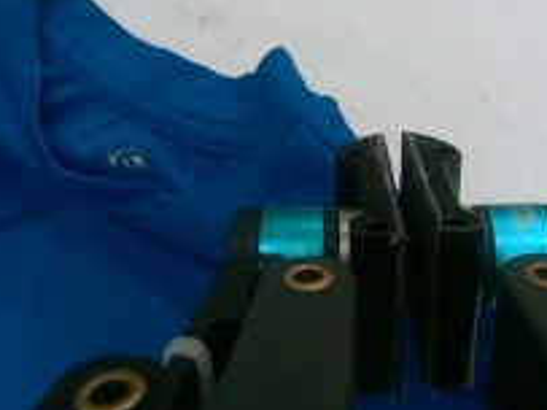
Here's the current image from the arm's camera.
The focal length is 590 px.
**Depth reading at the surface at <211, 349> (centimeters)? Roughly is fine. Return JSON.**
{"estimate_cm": 7}

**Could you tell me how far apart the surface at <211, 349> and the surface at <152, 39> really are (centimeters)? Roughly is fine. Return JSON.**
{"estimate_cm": 27}

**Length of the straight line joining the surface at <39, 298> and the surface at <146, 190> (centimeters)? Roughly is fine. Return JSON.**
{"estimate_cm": 6}

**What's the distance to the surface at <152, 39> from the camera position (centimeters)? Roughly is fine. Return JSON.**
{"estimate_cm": 31}

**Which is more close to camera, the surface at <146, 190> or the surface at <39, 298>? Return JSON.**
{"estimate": "surface at <146, 190>"}

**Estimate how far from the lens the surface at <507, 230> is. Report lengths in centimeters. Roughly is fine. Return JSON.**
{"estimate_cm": 8}

